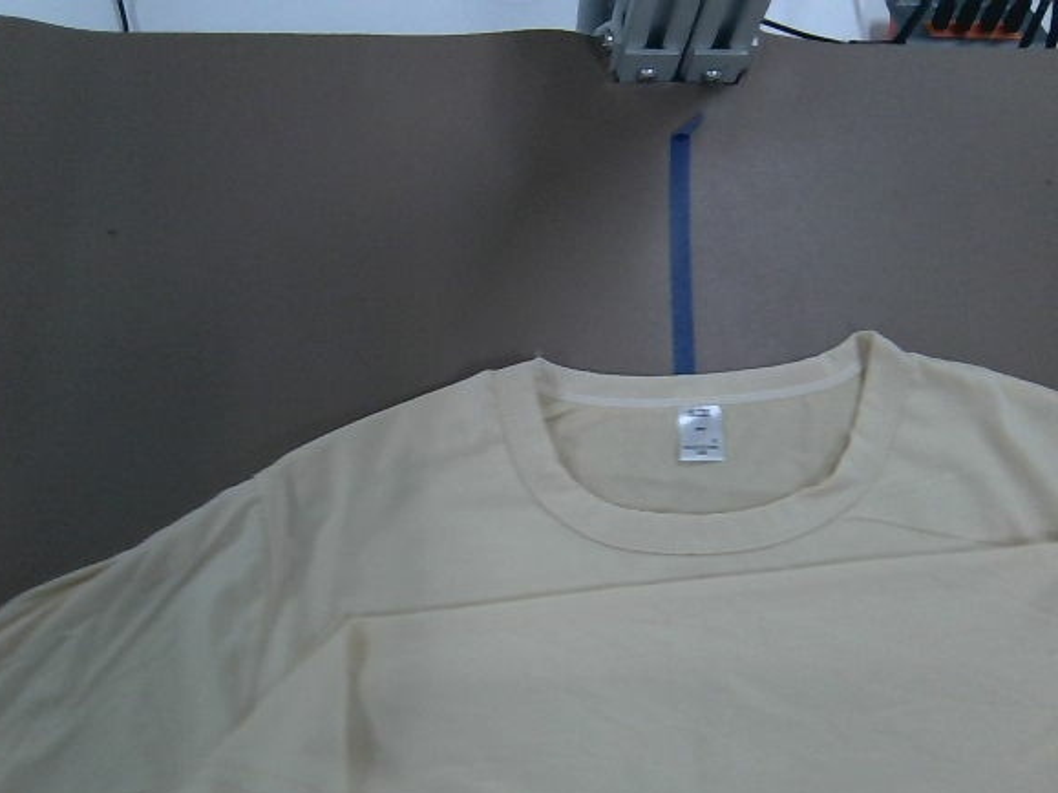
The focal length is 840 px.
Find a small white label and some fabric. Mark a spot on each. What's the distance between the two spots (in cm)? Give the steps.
Small white label: at (702, 428), depth ≈ 38.2 cm
Fabric: at (479, 638), depth ≈ 35.9 cm
Difference in the image plane ≈ 13.5 cm
Depth difference = 38.2 − 35.9 = 2.3 cm
Distance = √(difference in the image plane² + depth difference²) = √(13.5² + 2.3²) = 13.7 cm
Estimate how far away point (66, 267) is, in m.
0.407
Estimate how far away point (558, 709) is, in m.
0.352
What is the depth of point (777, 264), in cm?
40.6
